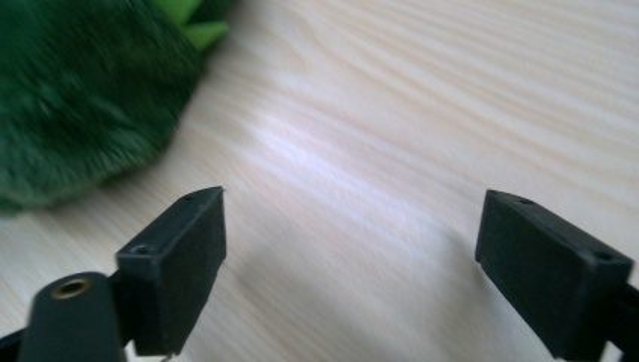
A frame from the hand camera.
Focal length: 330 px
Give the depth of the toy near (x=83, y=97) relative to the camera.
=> 104 mm
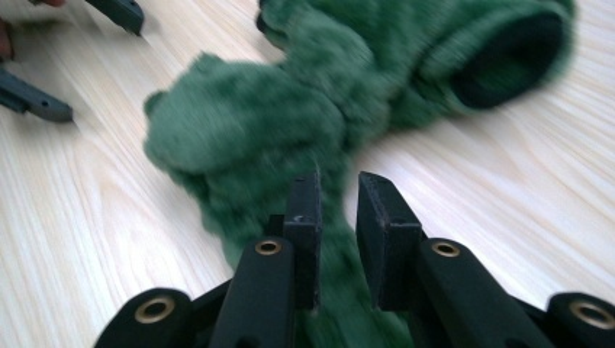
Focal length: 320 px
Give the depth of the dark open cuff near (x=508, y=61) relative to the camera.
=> 144 mm
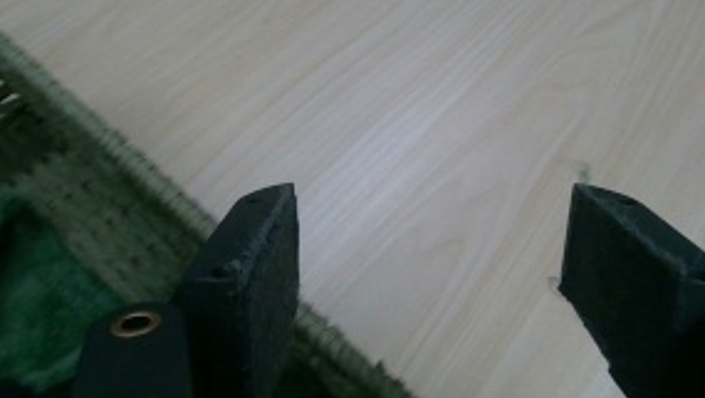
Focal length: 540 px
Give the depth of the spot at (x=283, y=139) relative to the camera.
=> 302 mm
